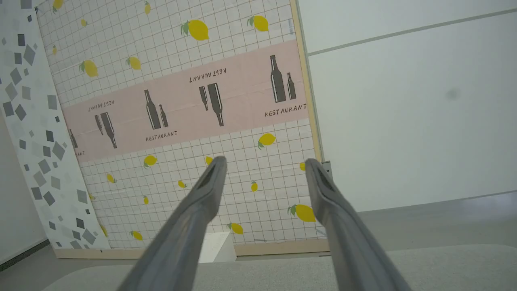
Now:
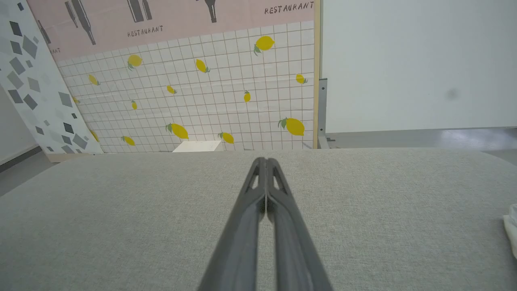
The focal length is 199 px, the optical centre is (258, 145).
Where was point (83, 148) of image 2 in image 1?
[91, 243]
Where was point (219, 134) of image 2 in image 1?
[227, 225]
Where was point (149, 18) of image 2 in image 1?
[166, 126]
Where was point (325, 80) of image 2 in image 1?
[328, 163]
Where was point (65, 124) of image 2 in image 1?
[78, 219]
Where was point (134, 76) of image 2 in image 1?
[148, 174]
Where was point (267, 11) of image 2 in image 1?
[267, 114]
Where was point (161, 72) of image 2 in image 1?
[174, 168]
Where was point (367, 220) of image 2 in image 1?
out of view
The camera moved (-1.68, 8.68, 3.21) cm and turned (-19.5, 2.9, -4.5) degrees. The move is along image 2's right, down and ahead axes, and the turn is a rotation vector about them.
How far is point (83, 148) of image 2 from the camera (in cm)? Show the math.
Match in image 1: (91, 243)
Lens distortion: too large to triangulate
Depth ≈ 124.2 cm
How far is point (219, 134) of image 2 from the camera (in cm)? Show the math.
Match in image 1: (227, 225)
Lens distortion: small
Without the rotation = (227, 225) rotated by (19.5, -2.9, 4.5) degrees = (216, 151)
Disparity in y = 151 - 134 = 17 px
Pixels from centre = 151 - 145 = 6 px
Depth = (focal length × move down - pixels from centre × move ahead) / disparity = (199 × 8.68 - 6 × 3.21) / 17 = (1727.32 - 19.26) / 17 = 1708.06 / 17 = 100.5 cm
